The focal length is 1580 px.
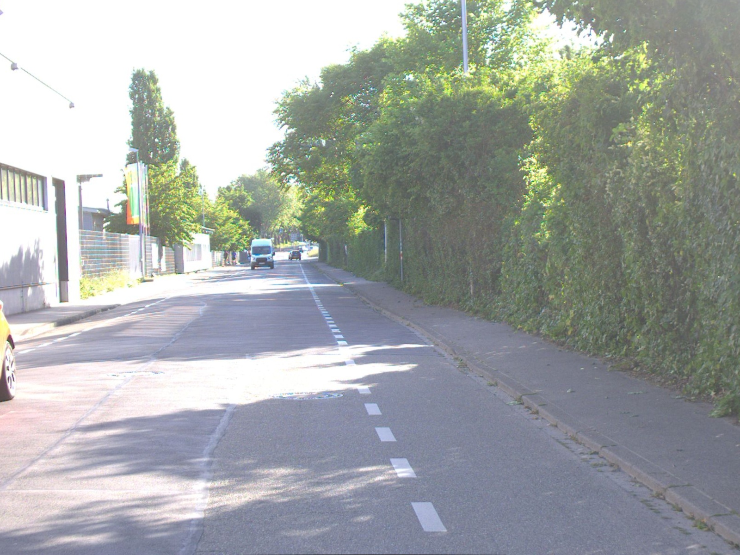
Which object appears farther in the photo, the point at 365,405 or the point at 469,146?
the point at 469,146

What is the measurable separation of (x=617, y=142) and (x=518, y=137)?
12.8 metres

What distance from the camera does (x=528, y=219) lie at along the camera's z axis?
3008 cm

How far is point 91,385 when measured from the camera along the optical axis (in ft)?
58.2

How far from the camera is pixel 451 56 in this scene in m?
36.1

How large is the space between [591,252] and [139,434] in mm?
9363

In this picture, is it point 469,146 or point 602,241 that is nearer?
point 602,241

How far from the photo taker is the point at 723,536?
8542mm

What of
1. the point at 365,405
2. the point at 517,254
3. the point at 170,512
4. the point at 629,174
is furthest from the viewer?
the point at 517,254

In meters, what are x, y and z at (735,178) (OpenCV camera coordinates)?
(3.02, -0.82, 13.13)

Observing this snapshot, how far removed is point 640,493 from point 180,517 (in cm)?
303

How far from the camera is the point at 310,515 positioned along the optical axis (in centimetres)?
910

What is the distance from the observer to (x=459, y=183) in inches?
1305

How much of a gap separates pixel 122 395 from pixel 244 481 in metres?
6.07

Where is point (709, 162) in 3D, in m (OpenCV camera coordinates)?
(2.96, -1.00, 13.84)

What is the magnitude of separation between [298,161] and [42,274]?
1675cm

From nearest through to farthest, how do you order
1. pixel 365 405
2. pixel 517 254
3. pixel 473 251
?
1. pixel 365 405
2. pixel 517 254
3. pixel 473 251

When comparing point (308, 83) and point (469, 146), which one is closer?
point (469, 146)

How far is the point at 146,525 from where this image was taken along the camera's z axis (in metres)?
8.67

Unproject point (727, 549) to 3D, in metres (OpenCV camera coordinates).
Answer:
(1.86, 1.40, 8.26)

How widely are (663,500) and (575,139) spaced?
10.8 metres

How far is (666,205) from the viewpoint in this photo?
53.5ft

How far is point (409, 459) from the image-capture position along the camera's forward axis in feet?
38.1
